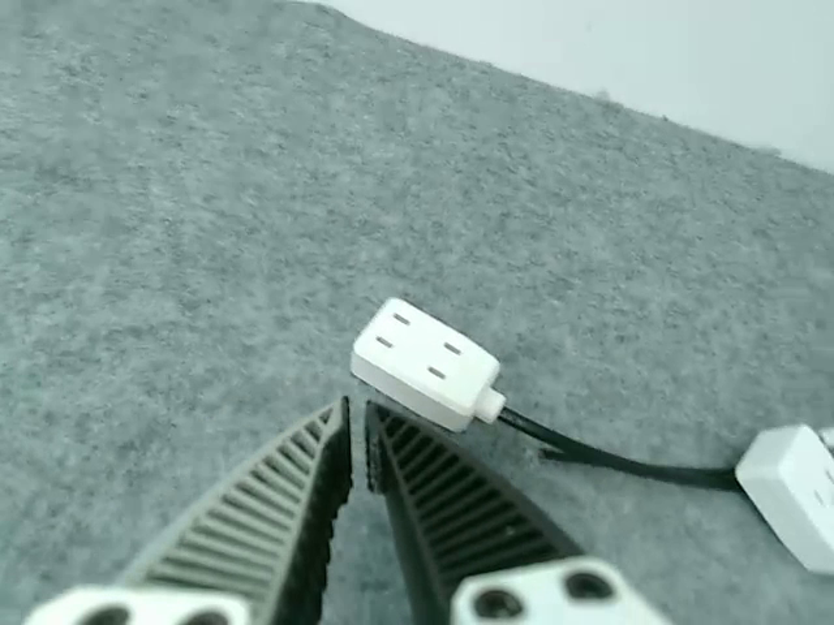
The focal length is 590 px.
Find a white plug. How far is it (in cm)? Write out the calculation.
Pixel: (435, 371)
Edge pixels: (365, 329), (500, 410)
Span in pixels = √((500 - 365)² + (410 - 329)²) = 157 px
Real span ≈ 5.7 cm
Depth = focal length × real span / span in pixels = 590 × 5.7 / 157 = 21.4 cm
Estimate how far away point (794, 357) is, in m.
0.29
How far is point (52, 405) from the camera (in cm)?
18.9
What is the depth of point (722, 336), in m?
0.28
